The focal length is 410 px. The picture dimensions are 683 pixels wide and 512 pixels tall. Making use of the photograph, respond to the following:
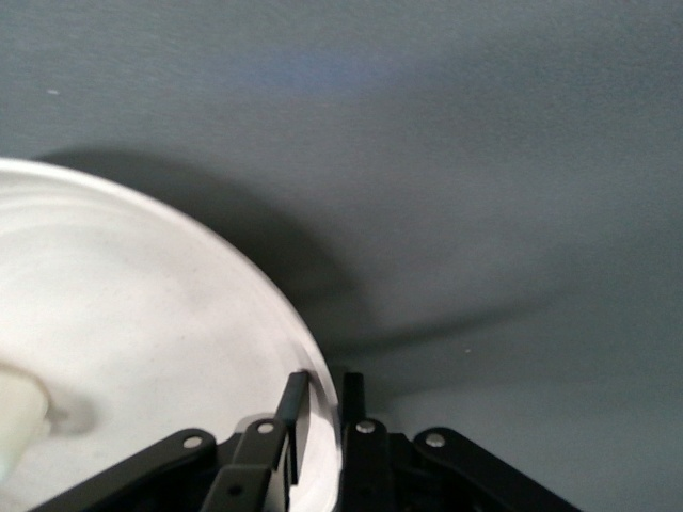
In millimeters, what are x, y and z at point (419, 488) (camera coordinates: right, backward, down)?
(20, -106, 60)

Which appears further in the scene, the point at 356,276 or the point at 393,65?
the point at 356,276

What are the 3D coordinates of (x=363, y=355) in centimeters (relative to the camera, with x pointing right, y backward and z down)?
(0.7, -16.4, 3.9)

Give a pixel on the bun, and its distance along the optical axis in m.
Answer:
[16, 420], 0.156 m

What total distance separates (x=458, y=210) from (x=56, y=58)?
13.0cm

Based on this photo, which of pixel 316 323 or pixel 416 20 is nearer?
pixel 416 20

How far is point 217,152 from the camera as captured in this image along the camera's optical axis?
13.0cm

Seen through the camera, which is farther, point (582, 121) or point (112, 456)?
point (112, 456)

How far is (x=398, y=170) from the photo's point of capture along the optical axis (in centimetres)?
13.1

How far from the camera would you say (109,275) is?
0.476 ft

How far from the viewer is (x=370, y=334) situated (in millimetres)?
159

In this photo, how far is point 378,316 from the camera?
15.5 centimetres

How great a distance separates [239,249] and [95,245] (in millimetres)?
49

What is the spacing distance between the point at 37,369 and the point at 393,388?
5.59 inches

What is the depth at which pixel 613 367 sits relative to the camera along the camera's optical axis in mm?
162

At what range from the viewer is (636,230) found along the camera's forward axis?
13.7 cm

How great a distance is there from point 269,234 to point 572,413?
0.481 feet

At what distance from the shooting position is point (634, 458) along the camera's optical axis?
0.185 meters
